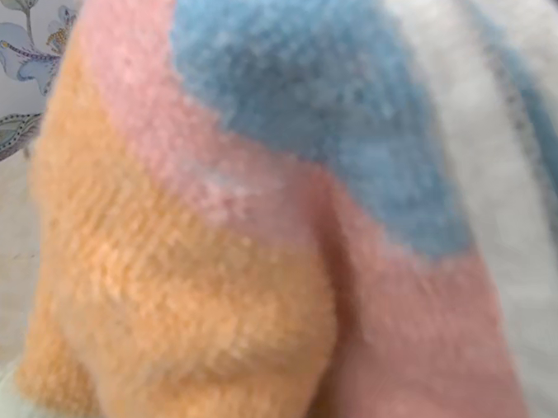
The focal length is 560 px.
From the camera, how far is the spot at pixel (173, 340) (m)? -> 0.065 m
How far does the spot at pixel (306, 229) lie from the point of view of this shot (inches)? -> 2.5 in
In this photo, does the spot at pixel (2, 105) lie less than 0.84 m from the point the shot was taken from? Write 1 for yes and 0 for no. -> 1
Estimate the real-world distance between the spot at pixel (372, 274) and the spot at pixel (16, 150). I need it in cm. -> 74.3 cm
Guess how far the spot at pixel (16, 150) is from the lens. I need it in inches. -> 27.8 in
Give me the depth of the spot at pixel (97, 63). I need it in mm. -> 60 mm
